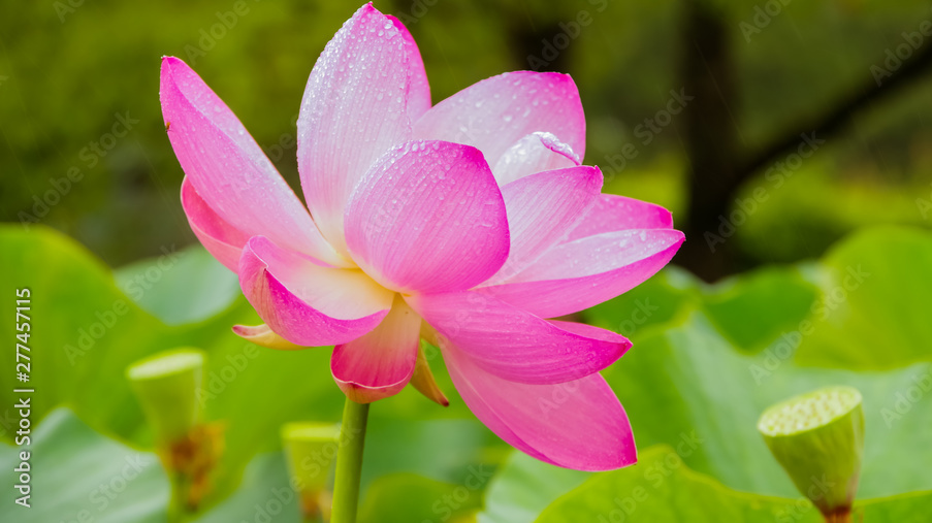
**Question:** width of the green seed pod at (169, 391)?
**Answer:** I'd estimate 57 millimeters.

